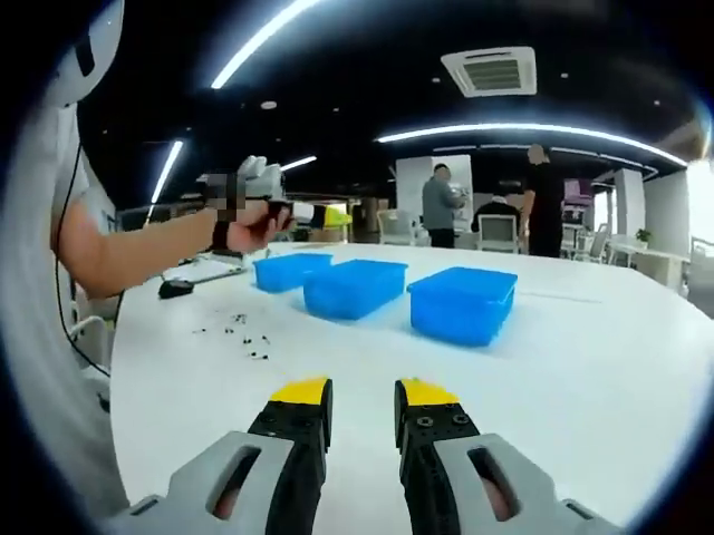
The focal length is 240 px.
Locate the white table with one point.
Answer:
[625,368]

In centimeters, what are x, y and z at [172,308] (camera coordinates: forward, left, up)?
(34.7, 37.3, -7.7)

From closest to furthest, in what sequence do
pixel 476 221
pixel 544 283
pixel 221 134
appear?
pixel 544 283
pixel 476 221
pixel 221 134

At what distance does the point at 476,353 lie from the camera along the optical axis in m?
0.22

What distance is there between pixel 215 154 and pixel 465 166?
475.6 cm

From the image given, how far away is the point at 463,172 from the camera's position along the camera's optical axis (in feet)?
11.77

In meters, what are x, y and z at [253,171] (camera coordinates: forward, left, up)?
(0.298, 0.159, 0.144)

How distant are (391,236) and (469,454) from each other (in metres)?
2.75

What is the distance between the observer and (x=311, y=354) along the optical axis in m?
0.23

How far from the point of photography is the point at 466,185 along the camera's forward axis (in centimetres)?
357.3

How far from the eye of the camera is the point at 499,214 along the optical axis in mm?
2231

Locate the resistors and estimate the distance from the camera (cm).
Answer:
(247, 340), 25.8 cm

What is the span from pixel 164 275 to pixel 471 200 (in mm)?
4099

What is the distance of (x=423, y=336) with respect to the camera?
0.27 metres

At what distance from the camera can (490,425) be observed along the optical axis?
0.12m

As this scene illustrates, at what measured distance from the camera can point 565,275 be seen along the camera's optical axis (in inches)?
19.13

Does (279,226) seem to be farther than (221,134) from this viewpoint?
No

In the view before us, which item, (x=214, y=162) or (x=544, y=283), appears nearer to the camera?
(x=544, y=283)

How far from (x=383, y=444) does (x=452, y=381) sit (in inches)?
3.52
